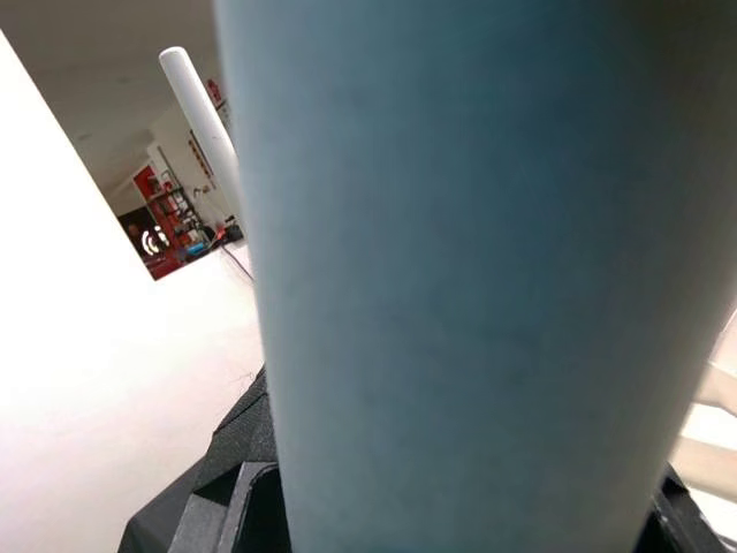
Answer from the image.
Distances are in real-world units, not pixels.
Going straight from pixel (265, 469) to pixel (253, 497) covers 4 millimeters.
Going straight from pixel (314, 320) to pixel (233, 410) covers 37 millimeters.
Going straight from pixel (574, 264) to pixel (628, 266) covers 6 millimeters.
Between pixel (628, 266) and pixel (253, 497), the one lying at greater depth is pixel (253, 497).
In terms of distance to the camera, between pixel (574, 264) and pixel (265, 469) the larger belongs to pixel (265, 469).
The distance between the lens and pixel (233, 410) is 80 millimeters.
